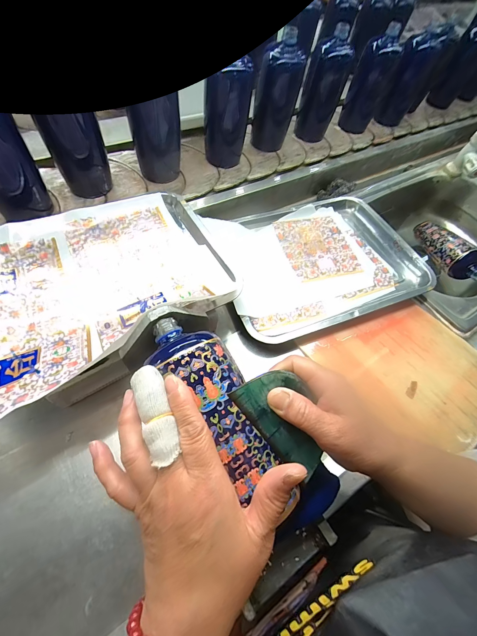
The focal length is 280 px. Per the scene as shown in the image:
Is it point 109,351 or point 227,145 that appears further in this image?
point 227,145

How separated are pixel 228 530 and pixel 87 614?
198 millimetres

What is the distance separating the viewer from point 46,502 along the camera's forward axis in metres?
0.284

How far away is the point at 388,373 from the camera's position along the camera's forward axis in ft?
1.267

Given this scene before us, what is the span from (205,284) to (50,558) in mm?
326

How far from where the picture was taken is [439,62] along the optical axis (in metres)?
0.757

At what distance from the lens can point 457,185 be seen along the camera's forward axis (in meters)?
0.731

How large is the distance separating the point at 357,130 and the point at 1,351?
0.885 meters

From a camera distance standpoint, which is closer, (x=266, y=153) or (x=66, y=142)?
(x=66, y=142)

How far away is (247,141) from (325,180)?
0.202 meters

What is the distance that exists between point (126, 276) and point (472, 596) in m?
0.434

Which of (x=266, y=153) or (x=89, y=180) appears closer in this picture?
(x=89, y=180)

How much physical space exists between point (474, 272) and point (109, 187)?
767 millimetres

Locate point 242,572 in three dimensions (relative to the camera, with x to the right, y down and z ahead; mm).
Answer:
(2, 154, 166)

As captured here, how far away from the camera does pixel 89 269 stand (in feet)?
1.268

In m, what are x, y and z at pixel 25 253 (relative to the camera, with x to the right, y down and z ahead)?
(-0.299, -0.091, 0.388)

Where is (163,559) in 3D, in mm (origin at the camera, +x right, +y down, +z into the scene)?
(-47, 150, 172)

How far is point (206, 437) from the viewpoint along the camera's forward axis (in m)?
0.191

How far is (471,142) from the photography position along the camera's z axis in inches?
26.91

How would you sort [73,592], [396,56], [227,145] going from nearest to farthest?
[73,592] → [227,145] → [396,56]

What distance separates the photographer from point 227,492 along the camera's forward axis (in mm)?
179

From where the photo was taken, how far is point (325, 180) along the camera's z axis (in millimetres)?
638

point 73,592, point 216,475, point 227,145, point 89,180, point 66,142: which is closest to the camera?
point 216,475
